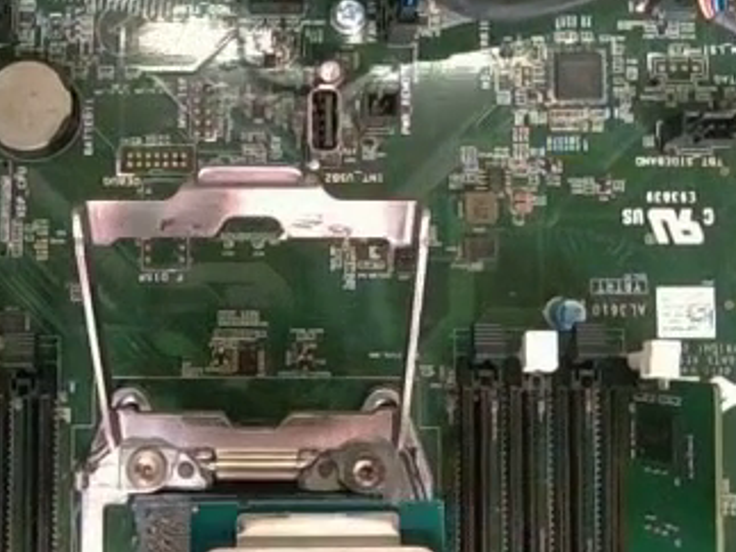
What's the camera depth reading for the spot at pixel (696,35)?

21.2 cm

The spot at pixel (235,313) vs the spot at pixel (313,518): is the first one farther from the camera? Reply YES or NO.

YES

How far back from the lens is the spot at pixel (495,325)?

18.4 cm

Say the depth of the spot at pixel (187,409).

19.3 cm

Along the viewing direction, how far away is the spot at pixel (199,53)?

20.1 cm

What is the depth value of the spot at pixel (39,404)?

18.9 cm

